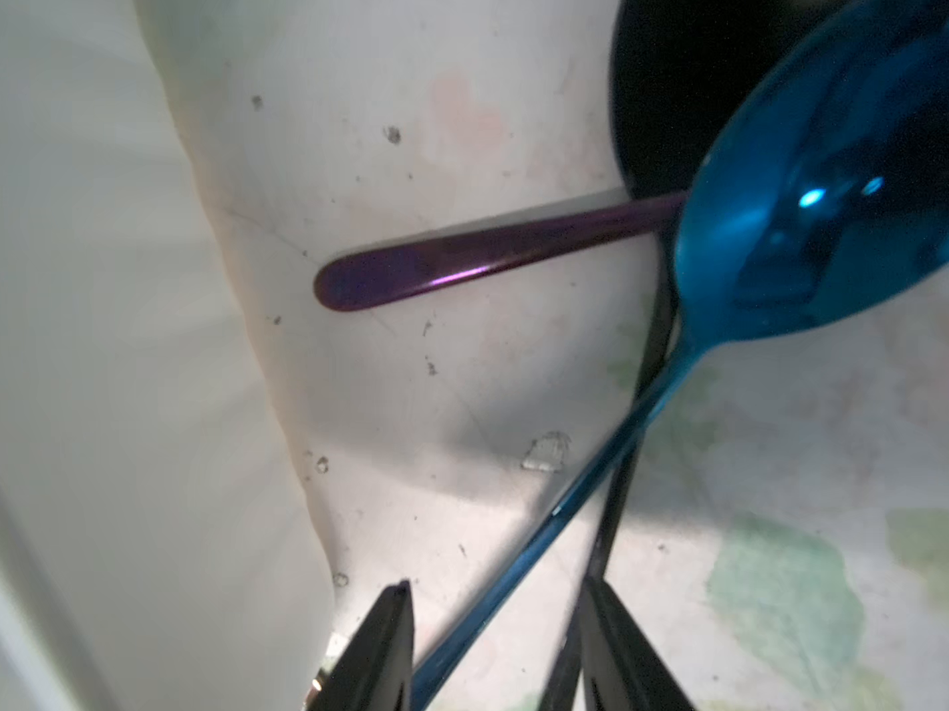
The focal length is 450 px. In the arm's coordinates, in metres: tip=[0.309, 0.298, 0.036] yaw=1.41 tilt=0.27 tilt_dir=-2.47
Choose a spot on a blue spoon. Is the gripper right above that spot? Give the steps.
Blue spoon: at (879, 139)
Where the gripper would land: (499, 527)
Offset right in the image: about 0.053 m
Offset up in the image: about 0.083 m
Image right, in the arm's axes = (cos(yaw), sin(yaw)) = (cos(1.41), sin(1.41)) = (0.160, 0.987)
Image up, in the arm's axes = (-sin(yaw), cos(yaw)) = (-0.987, 0.160)
Move = offset right * image right + offset up * image up = 0.053 * (0.160, 0.987) + 0.083 * (-0.987, 0.160) = (-0.073, 0.066) m
New position = tip + move = (0.309, 0.298) + (-0.073, 0.066) = (0.236, 0.364) m
Length of the move = sqrt((-0.073)^2 + 0.066^2) = 0.098 m
Lined up (within 0.02 m)? 0.098 >= 0.02, so no
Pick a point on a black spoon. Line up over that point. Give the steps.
Black spoon: at (705, 53)
Where the gripper would land: (499, 527)
Offset right in the image: about 0.035 m
Offset up in the image: about 0.098 m
Image right, in the arm's axes = (cos(yaw), sin(yaw)) = (cos(1.41), sin(1.41)) = (0.160, 0.987)
Image up, in the arm's axes = (-sin(yaw), cos(yaw)) = (-0.987, 0.160)
Move = offset right * image right + offset up * image up = 0.035 * (0.160, 0.987) + 0.098 * (-0.987, 0.160) = (-0.091, 0.050) m
New position = tip + move = (0.309, 0.298) + (-0.091, 0.050) = (0.218, 0.348) m
Length of the move = sqrt((-0.091)^2 + 0.050^2) = 0.104 m
Lined up before moving (within 0.02 m)? 0.104 >= 0.02, so no
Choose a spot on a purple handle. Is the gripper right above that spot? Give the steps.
Purple handle: at (463, 261)
Where the gripper would land: (499, 527)
Offset right in the image: about -0.008 m
Offset up in the image: about 0.063 m
Image right, in the arm's axes = (cos(yaw), sin(yaw)) = (cos(1.41), sin(1.41)) = (0.160, 0.987)
Image up, in the arm's axes = (-sin(yaw), cos(yaw)) = (-0.987, 0.160)
Move = offset right * image right + offset up * image up = -0.008 * (0.160, 0.987) + 0.063 * (-0.987, 0.160) = (-0.063, 0.002) m
New position = tip + move = (0.309, 0.298) + (-0.063, 0.002) = (0.246, 0.300) m
Length of the move = sqrt((-0.063)^2 + 0.002^2) = 0.063 m
Lined up (within 0.02 m)? 0.063 >= 0.02, so no
